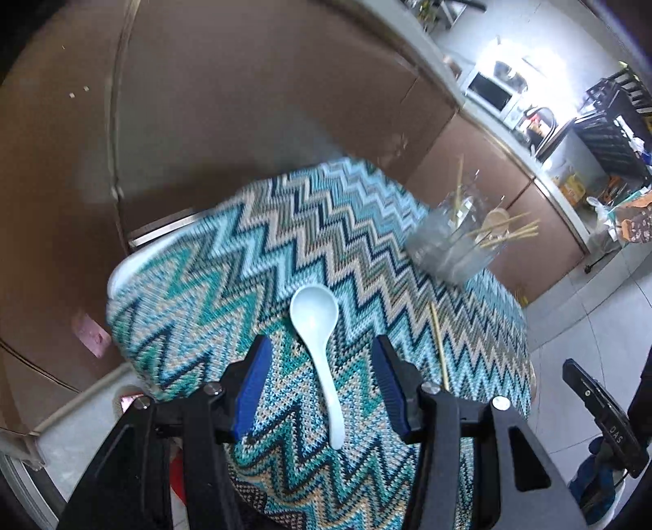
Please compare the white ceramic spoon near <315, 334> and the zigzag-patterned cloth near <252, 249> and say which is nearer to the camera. The white ceramic spoon
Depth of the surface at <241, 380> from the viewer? Roughly 8.2 centimeters
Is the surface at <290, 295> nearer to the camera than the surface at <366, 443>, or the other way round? The surface at <366, 443>
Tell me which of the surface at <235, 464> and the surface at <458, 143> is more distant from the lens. The surface at <458, 143>
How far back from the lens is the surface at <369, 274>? Roughly 31.5 centimeters
